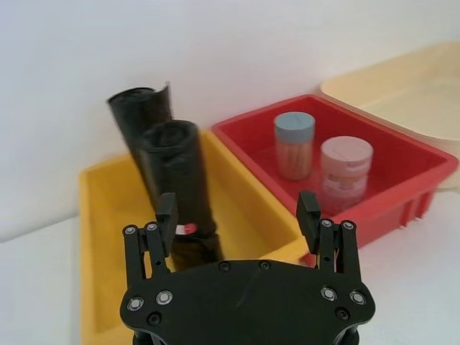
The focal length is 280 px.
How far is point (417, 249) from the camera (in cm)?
28.5
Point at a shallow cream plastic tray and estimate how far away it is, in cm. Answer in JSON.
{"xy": [410, 93], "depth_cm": 54.9}
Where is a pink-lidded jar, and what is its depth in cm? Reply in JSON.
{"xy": [346, 154], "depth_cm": 28.7}
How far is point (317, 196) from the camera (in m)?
0.364
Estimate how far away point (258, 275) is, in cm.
10.7
